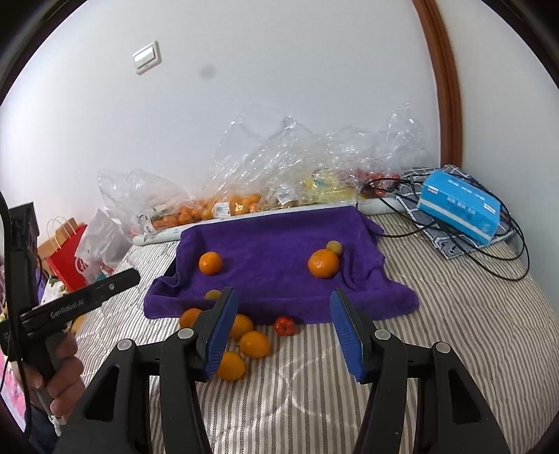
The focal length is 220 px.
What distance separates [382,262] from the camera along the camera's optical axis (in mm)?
242

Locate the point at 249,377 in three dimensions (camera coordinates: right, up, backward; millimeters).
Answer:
(-38, -155, -201)

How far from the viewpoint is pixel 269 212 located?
435 millimetres

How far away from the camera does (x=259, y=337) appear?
0.707 ft

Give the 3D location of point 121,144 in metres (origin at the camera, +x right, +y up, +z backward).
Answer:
(-0.513, 0.293, -0.490)

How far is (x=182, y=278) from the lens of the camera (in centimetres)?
33.6

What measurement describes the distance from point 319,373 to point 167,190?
0.52 m

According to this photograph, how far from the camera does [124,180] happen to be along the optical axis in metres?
0.36

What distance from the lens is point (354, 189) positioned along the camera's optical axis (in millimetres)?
385

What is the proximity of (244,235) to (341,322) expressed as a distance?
346 mm

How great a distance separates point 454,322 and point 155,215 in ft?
2.16

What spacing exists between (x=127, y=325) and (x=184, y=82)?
22.56 inches

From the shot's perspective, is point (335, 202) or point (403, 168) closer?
point (335, 202)

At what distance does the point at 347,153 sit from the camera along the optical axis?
421 mm

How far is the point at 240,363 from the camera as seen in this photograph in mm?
199

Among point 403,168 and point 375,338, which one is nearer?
point 375,338

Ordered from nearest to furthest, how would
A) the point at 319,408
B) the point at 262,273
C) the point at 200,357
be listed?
the point at 200,357, the point at 319,408, the point at 262,273
